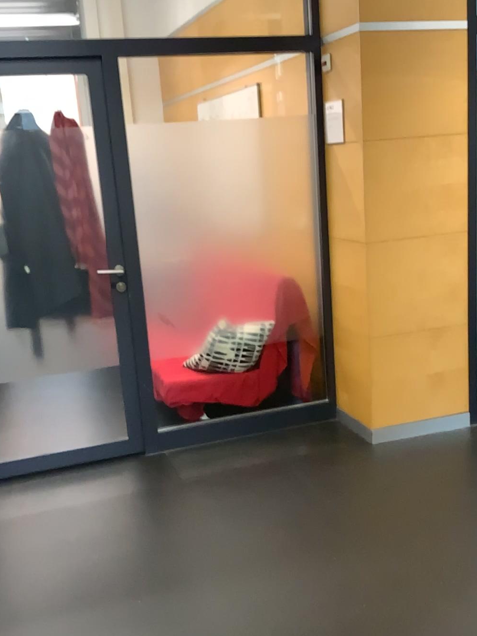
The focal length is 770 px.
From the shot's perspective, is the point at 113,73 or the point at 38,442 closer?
the point at 113,73

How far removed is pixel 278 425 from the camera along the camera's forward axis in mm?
4404

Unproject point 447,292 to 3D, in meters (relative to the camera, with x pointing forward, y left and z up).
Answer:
(4.06, -1.11, 0.14)

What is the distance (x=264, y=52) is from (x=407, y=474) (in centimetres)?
225

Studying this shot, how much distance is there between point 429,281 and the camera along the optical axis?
404cm

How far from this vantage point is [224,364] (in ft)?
14.0

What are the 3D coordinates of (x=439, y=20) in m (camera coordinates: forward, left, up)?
(3.75, -0.99, 1.46)

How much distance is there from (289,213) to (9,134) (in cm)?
151

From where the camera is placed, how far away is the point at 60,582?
2.92 m

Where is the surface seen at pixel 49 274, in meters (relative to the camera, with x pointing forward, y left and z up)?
(3.93, 0.96, 0.22)

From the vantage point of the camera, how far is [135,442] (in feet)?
13.6

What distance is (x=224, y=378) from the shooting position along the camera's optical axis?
170 inches

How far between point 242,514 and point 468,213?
6.61 ft

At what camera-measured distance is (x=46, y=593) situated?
2859 millimetres

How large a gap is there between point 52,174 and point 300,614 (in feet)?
7.96

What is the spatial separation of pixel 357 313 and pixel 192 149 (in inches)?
47.9

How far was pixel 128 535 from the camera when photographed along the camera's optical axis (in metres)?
3.25

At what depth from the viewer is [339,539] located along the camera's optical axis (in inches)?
122

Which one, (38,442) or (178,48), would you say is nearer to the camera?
(178,48)

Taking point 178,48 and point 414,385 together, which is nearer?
point 178,48

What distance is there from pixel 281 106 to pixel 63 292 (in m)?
1.69
